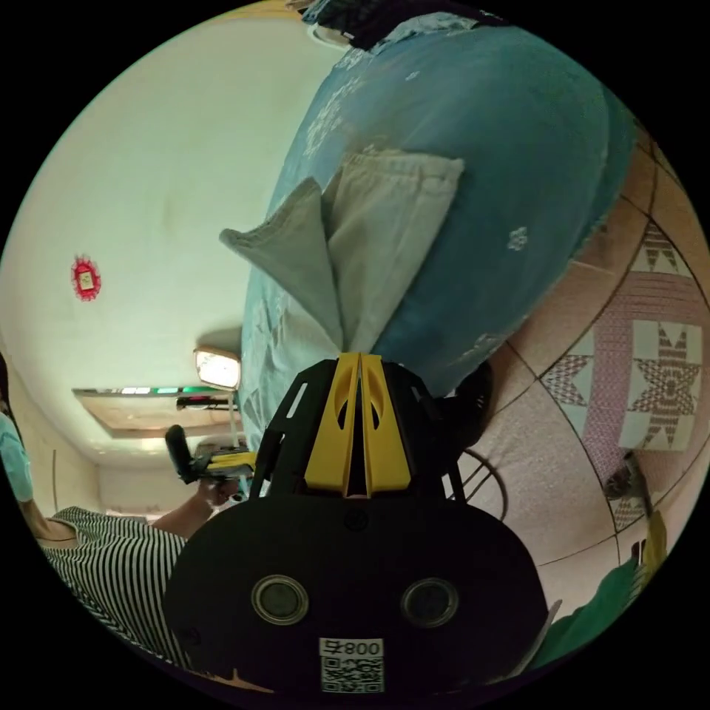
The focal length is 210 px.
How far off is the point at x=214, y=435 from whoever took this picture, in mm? about 2695 mm
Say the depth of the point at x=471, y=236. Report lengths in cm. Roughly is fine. about 16 cm
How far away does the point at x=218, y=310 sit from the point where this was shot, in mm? about 1274 mm
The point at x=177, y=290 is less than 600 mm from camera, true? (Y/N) N
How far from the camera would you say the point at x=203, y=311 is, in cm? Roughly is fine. about 122 cm
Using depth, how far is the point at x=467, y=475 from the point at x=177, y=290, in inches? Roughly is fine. about 76 in
